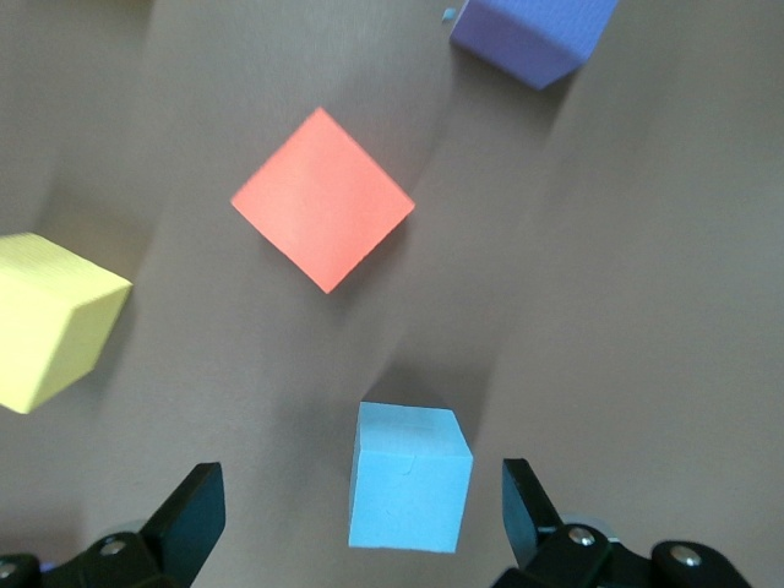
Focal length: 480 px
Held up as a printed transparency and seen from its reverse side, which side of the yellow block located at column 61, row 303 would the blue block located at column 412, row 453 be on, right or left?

Left

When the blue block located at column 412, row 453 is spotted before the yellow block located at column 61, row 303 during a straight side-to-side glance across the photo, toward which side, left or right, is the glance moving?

Left

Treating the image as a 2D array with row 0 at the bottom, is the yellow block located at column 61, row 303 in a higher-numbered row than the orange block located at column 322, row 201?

No

